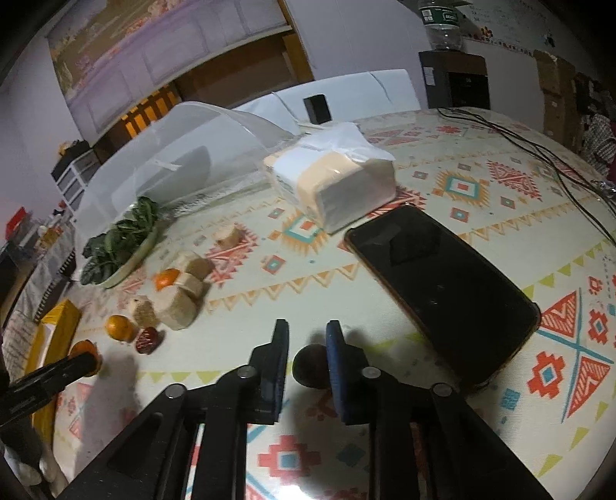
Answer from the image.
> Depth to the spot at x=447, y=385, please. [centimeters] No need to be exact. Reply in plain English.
The spot at x=447, y=385 is at a depth of 7 centimeters.
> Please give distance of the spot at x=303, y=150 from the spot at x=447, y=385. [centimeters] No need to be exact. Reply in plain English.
Measured point to point, the spot at x=303, y=150 and the spot at x=447, y=385 are 25 centimeters apart.
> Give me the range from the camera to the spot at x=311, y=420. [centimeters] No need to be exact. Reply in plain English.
From the lens, the spot at x=311, y=420 is about 12 centimeters away.
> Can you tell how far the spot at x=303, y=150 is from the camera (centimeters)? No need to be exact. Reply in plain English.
The depth of the spot at x=303, y=150 is 24 centimeters.
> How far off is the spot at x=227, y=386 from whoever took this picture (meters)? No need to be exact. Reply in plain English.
The spot at x=227, y=386 lies at roughly 0.07 meters from the camera.
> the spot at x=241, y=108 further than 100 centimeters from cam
no
